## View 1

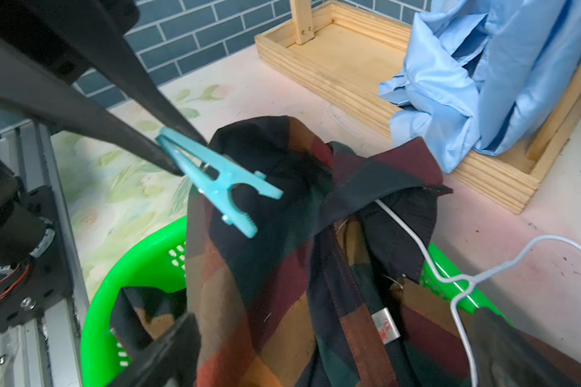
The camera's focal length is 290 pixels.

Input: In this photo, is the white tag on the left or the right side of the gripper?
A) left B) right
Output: B
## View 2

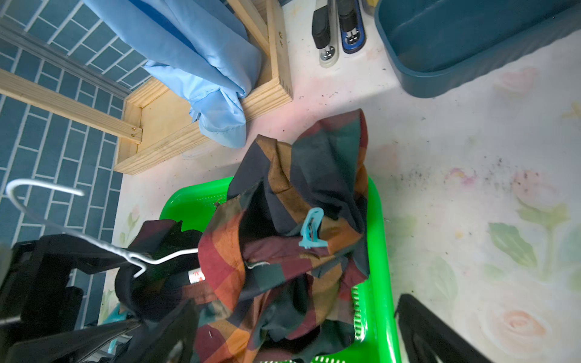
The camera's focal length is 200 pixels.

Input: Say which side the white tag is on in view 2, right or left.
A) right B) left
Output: B
